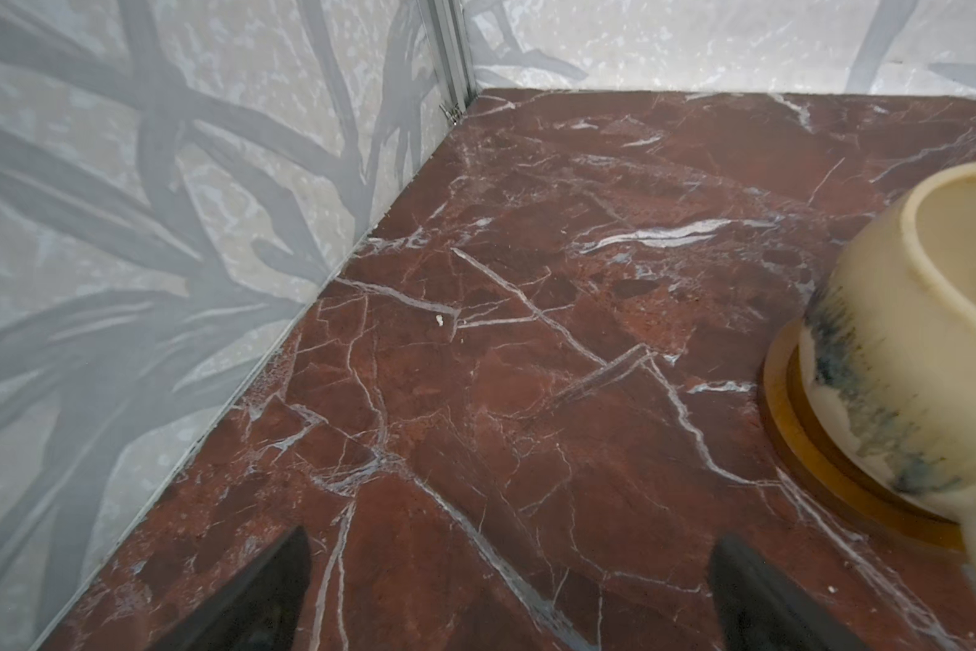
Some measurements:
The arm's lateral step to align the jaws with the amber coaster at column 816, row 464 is thirteen centimetres to the right.
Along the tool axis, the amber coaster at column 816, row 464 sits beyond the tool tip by six centimetres.
